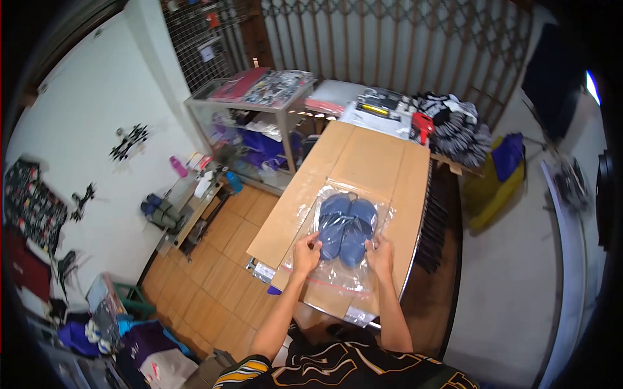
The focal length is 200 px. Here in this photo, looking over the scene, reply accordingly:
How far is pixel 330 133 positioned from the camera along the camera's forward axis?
86.5cm

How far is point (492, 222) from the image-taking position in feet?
3.45

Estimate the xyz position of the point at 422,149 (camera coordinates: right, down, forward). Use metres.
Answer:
(0.512, -0.222, 0.763)

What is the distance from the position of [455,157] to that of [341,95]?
0.73m

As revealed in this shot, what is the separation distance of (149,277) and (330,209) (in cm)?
208.7

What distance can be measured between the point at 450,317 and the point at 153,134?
2846 millimetres

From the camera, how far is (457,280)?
119.6 cm

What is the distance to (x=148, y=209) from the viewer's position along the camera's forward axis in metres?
1.26

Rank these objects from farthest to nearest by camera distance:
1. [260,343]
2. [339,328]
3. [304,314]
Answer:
[304,314]
[339,328]
[260,343]

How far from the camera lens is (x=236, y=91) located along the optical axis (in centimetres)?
103.1

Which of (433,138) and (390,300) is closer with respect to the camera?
(390,300)

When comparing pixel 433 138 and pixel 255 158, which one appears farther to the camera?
pixel 255 158

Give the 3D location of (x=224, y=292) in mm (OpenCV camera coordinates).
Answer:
(-705, 785, 1453)

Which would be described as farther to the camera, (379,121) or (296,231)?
(379,121)

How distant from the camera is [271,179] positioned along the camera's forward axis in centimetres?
174.9

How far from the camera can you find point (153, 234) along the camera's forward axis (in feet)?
4.98

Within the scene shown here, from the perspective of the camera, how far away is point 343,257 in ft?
1.86

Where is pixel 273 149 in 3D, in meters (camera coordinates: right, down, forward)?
(-0.238, -0.351, 1.365)

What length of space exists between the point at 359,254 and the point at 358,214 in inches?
4.80

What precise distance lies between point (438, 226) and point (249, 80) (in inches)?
55.95

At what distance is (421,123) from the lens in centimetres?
81.0

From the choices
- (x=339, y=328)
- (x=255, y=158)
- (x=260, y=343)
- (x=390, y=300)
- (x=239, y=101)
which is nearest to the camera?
(x=260, y=343)

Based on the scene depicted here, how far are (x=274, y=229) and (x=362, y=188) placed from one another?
34.6cm
